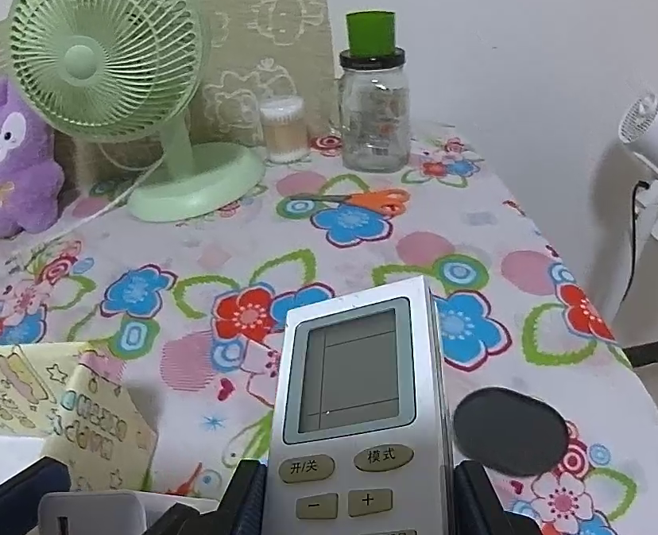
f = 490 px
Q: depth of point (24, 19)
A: 14.1 inches
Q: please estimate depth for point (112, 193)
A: 24.6 inches
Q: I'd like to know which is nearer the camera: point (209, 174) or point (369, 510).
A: Point (369, 510)
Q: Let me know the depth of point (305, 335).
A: 5.5 inches
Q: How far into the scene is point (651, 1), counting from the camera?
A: 22.3 inches
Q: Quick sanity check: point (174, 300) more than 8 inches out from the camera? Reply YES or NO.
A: YES
